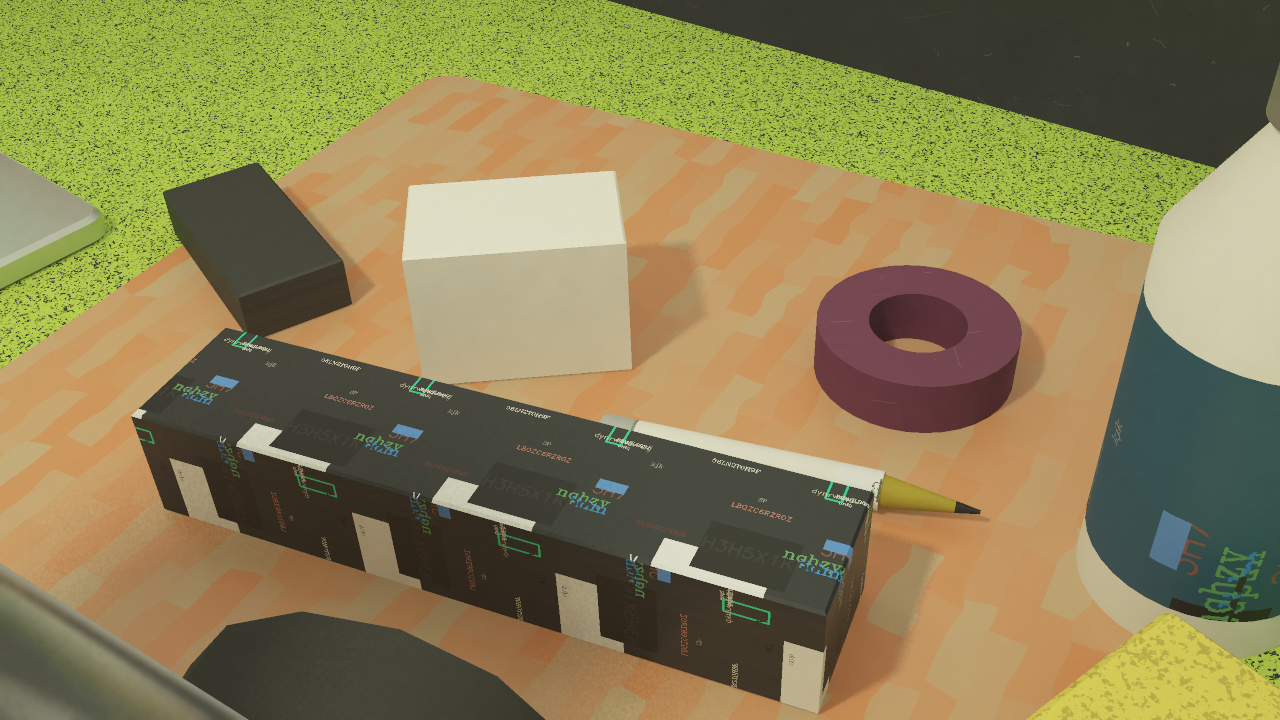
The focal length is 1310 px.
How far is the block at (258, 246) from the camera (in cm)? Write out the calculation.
Physical span ≈ 4.2 cm
Edges: (209, 281), (303, 215)
Span in pixels = √((303 − 209)² + (281 − 215)²) = 115 px
Distance from the camera = focal length × physical span ÷ span in pixels = 1310 × 4.2 ÷ 115 = 47.8 cm
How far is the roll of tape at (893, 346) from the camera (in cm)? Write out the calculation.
Physical span ≈ 6.3 cm
Edges: (815, 339), (1017, 358)
Span in pixels = √((1017 − 815)² + (358 − 339)²) = 203 px
Distance from the camera = focal length × physical span ÷ span in pixels = 1310 × 6.3 ÷ 203 = 40.7 cm
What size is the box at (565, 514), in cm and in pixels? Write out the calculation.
Physical span ≈ 20.7 cm
Edges: (160, 388), (856, 606)
Span in pixels = √((856 − 160)² + (606 − 388)²) = 729 px
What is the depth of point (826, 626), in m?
0.311
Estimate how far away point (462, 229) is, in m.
0.418
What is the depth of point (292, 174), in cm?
55.2
